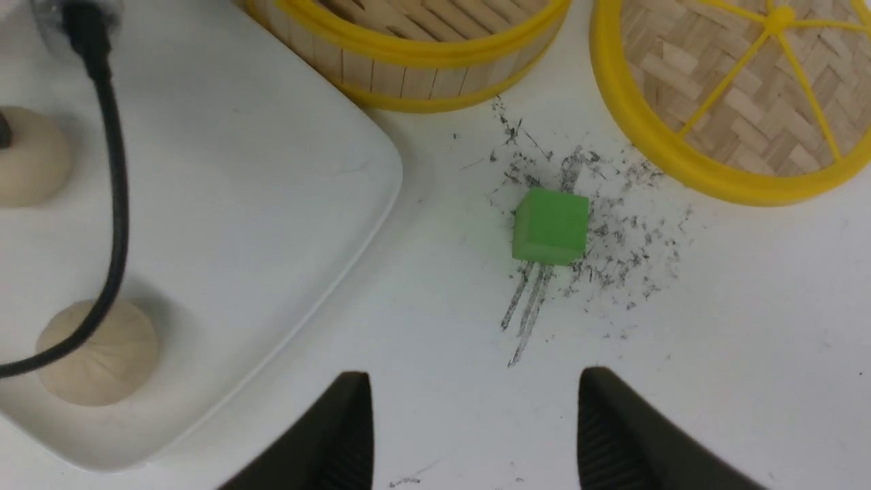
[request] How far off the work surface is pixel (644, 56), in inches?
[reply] 0.9
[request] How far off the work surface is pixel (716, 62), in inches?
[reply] 1.3
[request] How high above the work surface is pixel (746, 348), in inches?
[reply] 0.0
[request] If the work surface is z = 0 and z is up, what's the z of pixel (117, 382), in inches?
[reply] 1.5
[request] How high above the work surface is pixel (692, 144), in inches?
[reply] 0.8
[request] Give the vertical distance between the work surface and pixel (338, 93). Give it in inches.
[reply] 1.0
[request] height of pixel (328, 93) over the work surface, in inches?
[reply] 0.8
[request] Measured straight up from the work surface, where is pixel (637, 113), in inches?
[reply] 0.7
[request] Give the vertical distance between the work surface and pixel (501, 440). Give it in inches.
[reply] 0.0
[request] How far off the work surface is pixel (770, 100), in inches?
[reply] 1.2
